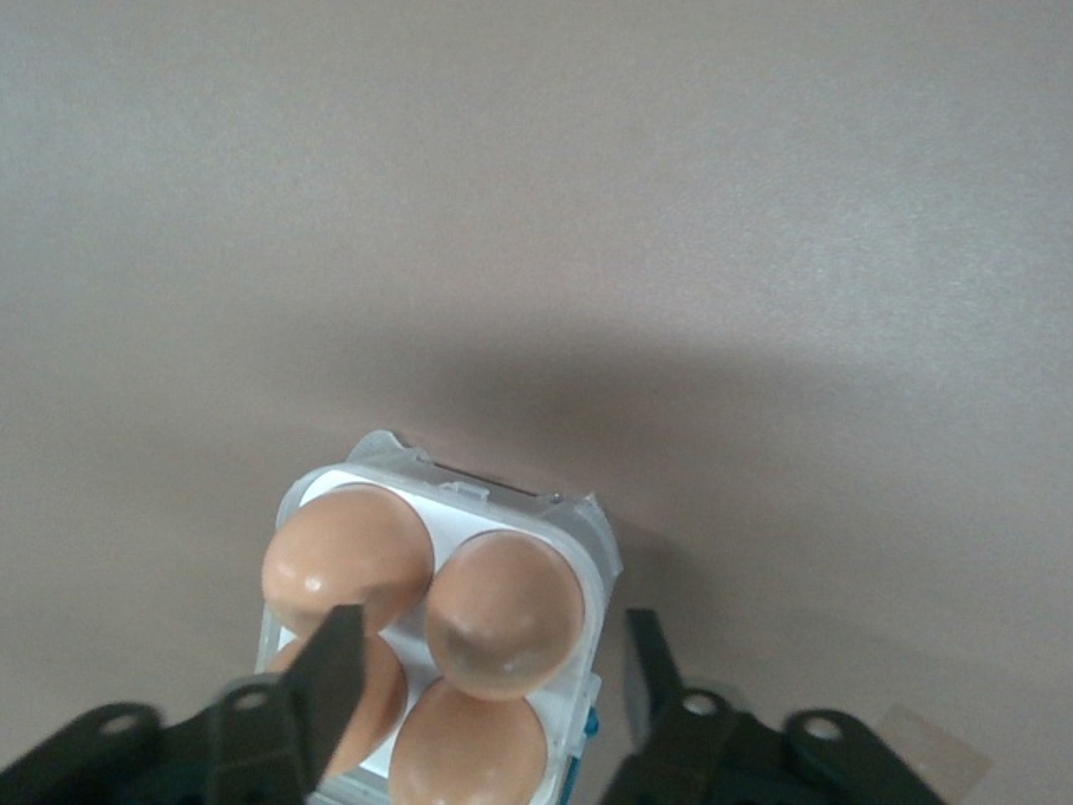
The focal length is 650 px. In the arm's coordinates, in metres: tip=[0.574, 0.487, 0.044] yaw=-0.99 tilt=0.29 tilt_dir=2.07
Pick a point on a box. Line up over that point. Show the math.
Box: pixel (413, 654)
Spot straight below the gripper: (498, 641)
Error right in the image ~ -0.032 m
Error up in the image ~ -0.015 m
Image right, in the arm's axes = (cos(yaw), sin(yaw)) = (cos(-0.99), sin(-0.99)) = (0.549, -0.836)
Image up, in the arm's axes = (-sin(yaw), cos(yaw)) = (0.836, 0.549)
Move = error right * image right + error up * image up = -0.032 * (0.549, -0.836) + (-0.015) * (0.836, 0.549) = (-0.030, 0.019) m
Goal = tip + move = (0.574, 0.487) + (-0.030, 0.019) = (0.544, 0.506) m
Length of the move = sqrt((-0.030)**2 + 0.019**2) = 0.036 m
Already lined up (within 0.02 m)? 0.036 >= 0.02, so no
